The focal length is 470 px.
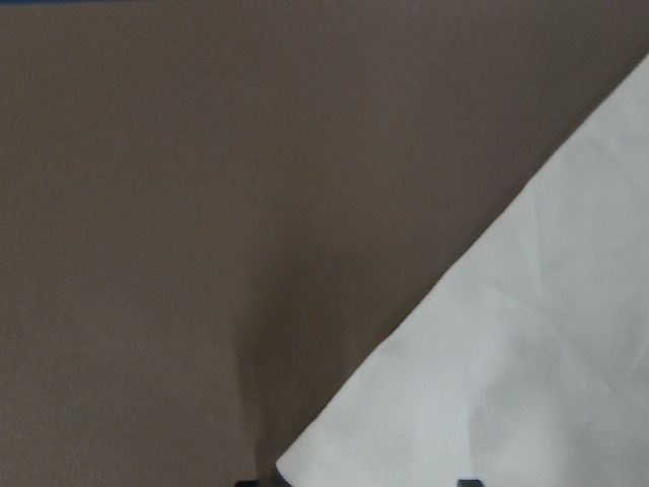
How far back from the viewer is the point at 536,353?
0.537 feet

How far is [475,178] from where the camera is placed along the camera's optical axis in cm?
15.5

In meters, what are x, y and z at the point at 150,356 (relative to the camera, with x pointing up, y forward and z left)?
(-0.034, 0.144, 0.053)

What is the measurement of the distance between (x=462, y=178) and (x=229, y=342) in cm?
9.2

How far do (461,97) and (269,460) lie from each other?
0.133m

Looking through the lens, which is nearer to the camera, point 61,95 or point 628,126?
point 61,95

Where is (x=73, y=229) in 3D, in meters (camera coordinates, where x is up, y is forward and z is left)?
(0.005, 0.136, 0.073)

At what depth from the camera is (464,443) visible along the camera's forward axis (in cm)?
16.3

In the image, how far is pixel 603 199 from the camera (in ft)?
0.529

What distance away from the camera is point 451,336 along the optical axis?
158 mm

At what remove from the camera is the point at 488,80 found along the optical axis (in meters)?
0.152

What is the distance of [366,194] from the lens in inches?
5.88

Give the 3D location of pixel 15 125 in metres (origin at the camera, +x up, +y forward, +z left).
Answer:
(0.034, 0.131, 0.086)

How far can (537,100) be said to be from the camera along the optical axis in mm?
155

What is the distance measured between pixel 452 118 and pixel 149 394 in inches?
5.06

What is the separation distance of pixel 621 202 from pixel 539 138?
0.122ft

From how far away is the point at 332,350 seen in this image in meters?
0.153

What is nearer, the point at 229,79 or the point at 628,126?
the point at 229,79

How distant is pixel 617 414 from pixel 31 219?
0.205 meters

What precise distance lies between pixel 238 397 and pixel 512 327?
94mm
